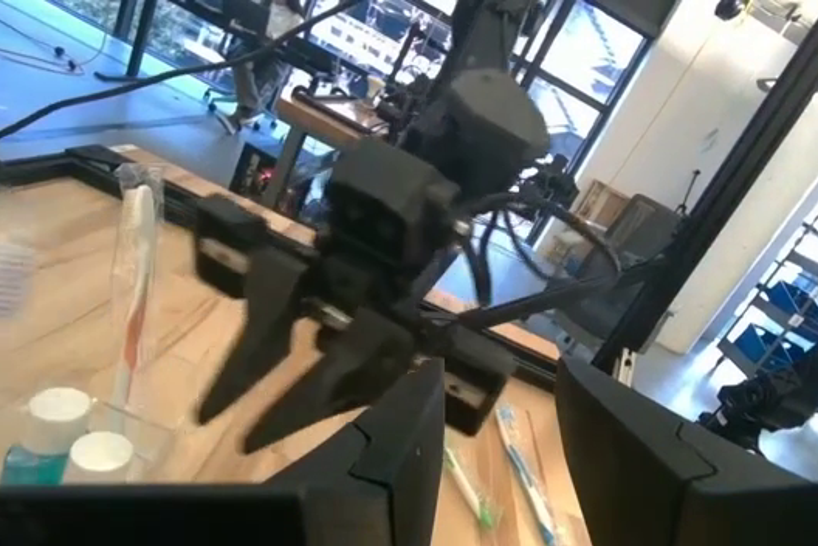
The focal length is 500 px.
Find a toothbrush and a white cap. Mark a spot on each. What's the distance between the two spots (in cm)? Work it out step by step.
Toothbrush: pixel (138, 225), depth ≈ 29.3 cm
White cap: pixel (59, 405), depth ≈ 21.7 cm
Offset across the image ≈ 8.9 cm
Depth offset = 29.3 - 21.7 = 7.6 cm
Distance = sqrt(offset across the image^2 + depth offset^2) = sqrt(8.9^2 + 7.6^2) = 11.7 cm
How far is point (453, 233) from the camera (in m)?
0.249
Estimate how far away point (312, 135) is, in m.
1.761
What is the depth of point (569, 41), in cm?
408.4
